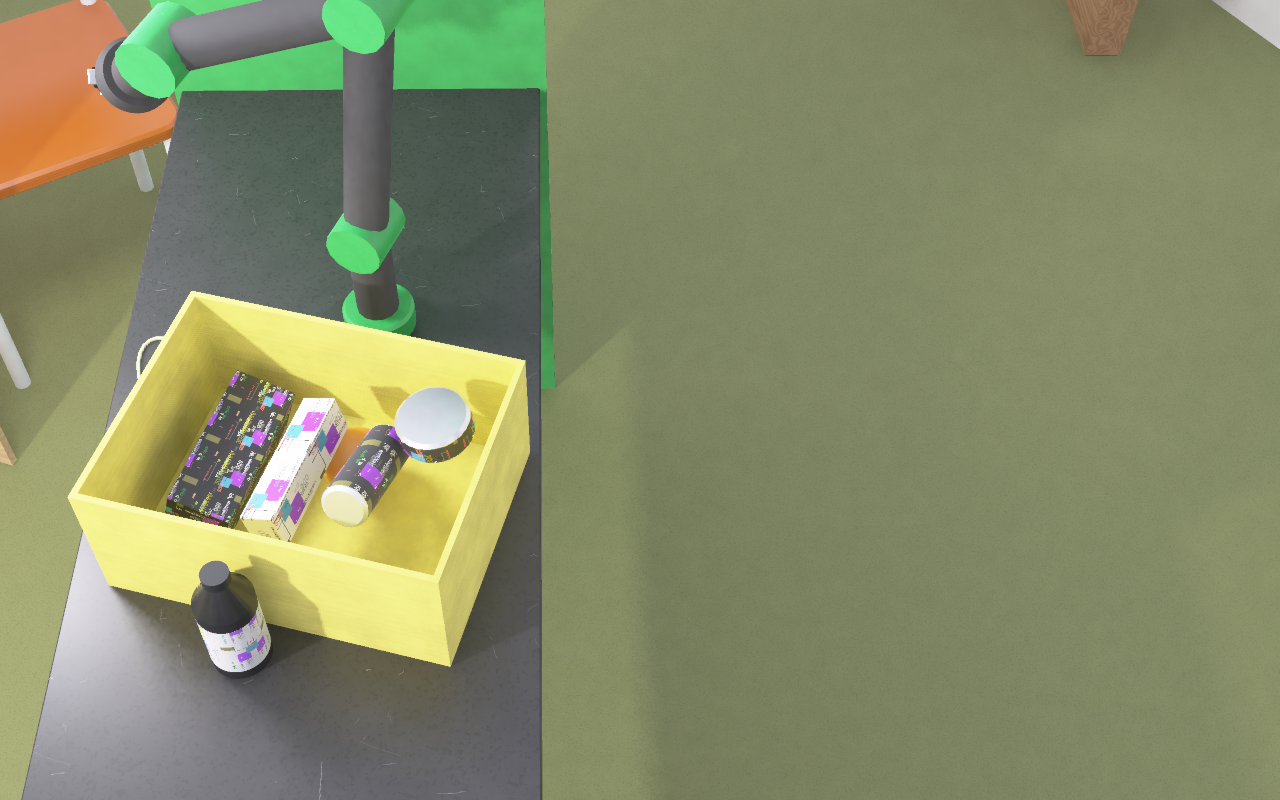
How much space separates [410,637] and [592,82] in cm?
198.9

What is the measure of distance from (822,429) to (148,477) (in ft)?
4.48

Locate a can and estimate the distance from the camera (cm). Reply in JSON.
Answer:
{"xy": [364, 477], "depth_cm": 159.1}

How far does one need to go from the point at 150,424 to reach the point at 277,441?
0.16m

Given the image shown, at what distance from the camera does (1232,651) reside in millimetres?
2466

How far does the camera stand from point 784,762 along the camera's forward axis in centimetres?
232.2

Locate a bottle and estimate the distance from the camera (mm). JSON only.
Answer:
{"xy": [231, 621], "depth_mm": 1520}

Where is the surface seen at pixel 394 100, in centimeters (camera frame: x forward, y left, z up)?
(220.2, 36.0, 44.0)

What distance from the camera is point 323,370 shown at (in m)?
1.77

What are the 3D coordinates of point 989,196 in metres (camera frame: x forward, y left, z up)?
(3.133, -0.730, 0.425)

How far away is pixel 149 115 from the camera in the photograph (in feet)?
8.31

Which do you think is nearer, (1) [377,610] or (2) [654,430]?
(1) [377,610]

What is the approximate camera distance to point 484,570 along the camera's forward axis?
5.544 ft

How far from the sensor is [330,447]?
1.68m

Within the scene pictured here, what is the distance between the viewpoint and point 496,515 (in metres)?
1.69

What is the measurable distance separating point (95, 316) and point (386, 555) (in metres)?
1.42

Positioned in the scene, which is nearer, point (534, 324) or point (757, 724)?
point (534, 324)

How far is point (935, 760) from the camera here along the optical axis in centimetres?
233.1

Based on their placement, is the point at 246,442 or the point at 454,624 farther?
the point at 246,442
